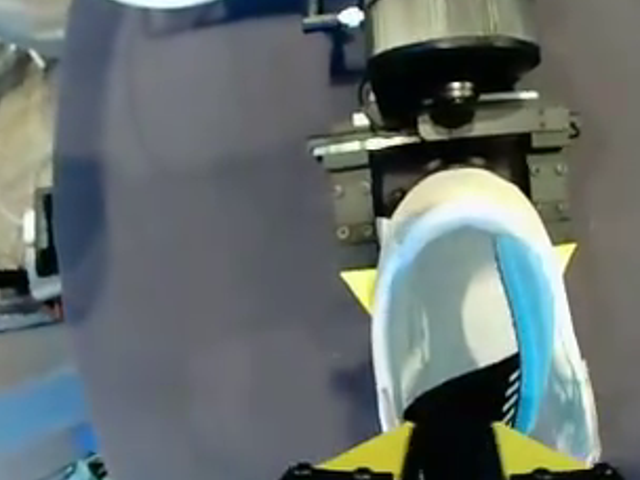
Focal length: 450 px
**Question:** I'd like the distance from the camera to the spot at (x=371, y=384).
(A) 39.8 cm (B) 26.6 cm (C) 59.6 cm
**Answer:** B

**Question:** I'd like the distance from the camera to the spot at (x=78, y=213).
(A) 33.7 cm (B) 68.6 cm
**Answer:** A

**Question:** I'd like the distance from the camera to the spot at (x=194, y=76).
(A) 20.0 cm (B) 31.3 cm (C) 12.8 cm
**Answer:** B

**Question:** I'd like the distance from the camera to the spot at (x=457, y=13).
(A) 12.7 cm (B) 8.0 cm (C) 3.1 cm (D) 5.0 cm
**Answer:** A

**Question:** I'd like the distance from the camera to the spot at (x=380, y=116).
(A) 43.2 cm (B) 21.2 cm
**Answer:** B

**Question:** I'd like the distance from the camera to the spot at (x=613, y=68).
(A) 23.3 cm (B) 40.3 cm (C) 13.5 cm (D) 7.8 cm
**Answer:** A

